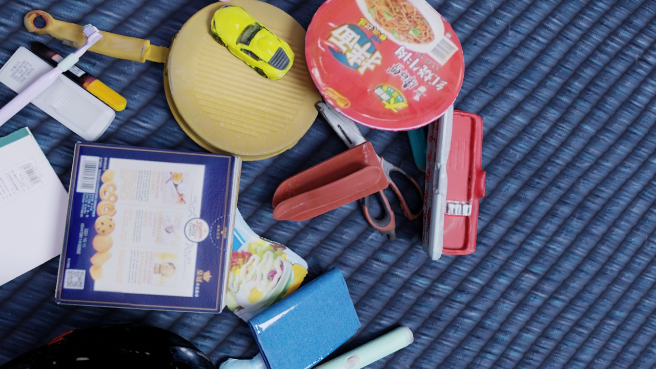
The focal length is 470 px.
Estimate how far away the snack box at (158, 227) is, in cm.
53.9
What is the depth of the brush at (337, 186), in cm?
57.8
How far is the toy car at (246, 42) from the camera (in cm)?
54.7
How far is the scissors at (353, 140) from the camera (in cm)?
62.2
